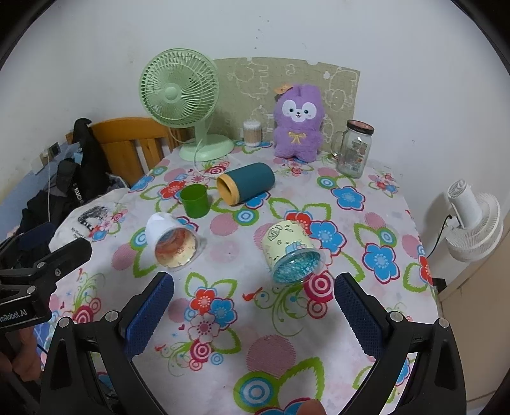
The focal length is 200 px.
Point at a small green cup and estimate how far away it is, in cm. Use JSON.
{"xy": [193, 196], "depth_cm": 37.2}
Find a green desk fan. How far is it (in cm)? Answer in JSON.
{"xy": [179, 84], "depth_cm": 34.3}
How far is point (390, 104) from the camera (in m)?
0.406
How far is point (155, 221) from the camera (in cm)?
27.2
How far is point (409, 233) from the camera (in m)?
0.325
